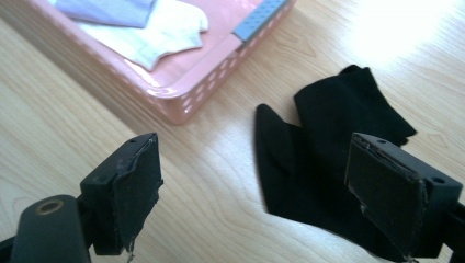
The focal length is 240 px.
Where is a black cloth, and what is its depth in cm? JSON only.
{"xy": [344, 107], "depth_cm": 19.6}
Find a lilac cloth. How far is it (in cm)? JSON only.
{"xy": [126, 13], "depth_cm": 23.9}
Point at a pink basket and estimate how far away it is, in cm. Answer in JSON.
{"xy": [173, 89], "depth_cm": 13.9}
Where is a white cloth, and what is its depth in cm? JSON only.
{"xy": [178, 20], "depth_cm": 24.3}
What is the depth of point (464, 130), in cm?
24.0
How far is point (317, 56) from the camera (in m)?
0.253
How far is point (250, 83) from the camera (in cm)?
23.8
